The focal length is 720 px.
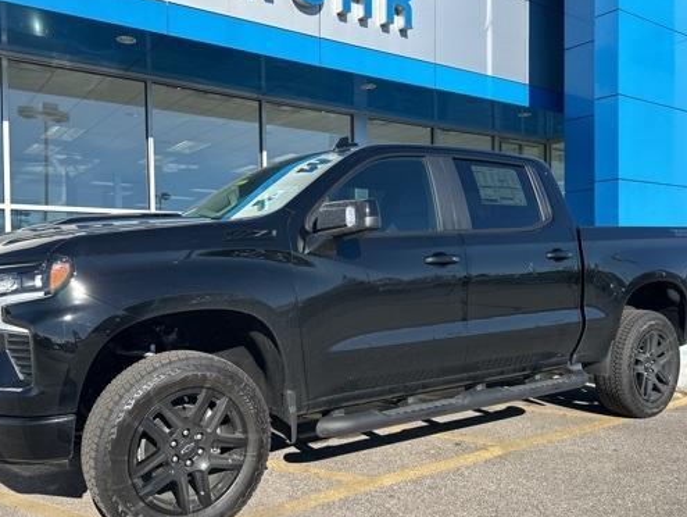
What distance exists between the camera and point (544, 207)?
532 cm

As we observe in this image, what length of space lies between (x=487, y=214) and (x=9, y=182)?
7229 mm

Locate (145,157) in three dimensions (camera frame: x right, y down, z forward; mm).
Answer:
(-3017, -1529, 10882)

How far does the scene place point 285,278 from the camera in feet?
12.5

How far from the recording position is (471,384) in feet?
15.6

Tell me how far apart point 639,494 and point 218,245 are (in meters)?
2.76

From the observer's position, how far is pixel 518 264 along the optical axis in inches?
191

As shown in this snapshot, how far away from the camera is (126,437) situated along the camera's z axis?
3269 millimetres

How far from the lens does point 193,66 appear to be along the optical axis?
32.8ft

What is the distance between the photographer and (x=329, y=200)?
4.21 metres

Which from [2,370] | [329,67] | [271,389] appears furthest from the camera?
[329,67]

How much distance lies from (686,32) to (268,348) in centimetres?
1092

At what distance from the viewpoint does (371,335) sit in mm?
4117

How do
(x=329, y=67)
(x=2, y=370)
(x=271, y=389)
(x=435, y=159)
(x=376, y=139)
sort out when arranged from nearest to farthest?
(x=2, y=370), (x=271, y=389), (x=435, y=159), (x=329, y=67), (x=376, y=139)

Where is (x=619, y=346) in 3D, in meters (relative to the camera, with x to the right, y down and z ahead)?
(2.11, 0.68, 5.62)

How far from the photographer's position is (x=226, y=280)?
362 centimetres

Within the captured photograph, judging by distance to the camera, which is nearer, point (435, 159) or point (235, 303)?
point (235, 303)

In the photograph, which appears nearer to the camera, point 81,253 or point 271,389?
point 81,253

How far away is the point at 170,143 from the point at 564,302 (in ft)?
25.2

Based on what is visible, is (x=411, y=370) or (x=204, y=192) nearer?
(x=411, y=370)

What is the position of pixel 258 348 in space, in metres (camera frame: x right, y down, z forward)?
(-0.46, 0.49, 3.90)

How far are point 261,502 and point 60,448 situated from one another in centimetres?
126

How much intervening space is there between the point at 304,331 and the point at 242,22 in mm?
6423
